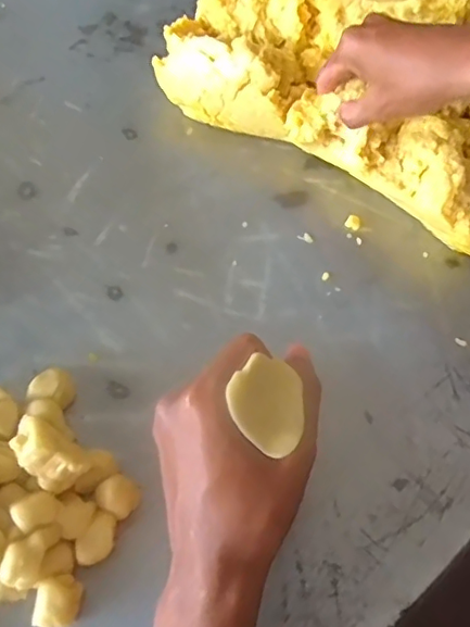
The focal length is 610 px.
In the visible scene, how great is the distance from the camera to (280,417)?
0.965 feet

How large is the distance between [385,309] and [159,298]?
15.6 cm

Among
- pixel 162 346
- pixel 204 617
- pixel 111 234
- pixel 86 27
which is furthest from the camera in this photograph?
pixel 86 27

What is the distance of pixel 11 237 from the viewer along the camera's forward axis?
0.441 meters

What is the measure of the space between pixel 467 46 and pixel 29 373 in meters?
0.334

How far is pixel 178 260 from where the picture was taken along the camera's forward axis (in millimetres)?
438

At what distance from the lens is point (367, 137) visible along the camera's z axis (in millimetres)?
435

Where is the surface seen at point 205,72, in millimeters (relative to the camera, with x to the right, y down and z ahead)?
(-23, -192, 467)

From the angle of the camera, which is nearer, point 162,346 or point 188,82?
point 162,346

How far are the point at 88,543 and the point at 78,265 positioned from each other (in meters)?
0.186

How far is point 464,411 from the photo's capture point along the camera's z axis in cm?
38.0

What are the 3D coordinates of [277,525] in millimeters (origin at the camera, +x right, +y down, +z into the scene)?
(19, 96, 287)

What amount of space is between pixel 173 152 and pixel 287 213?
0.365 ft

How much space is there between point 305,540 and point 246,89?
1.048 ft

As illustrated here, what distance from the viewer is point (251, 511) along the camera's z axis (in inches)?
11.16

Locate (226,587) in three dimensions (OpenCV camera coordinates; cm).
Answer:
(-0.4, 11.8, 27.4)

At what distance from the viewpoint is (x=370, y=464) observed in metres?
0.364

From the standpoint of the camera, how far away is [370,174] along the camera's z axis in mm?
447

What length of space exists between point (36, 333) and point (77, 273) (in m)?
0.052

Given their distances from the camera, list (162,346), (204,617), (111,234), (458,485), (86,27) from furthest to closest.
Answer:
(86,27) → (111,234) → (162,346) → (458,485) → (204,617)

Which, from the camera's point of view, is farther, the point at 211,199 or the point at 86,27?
the point at 86,27

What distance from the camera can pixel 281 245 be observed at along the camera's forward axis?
44.4cm

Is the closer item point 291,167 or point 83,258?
point 83,258
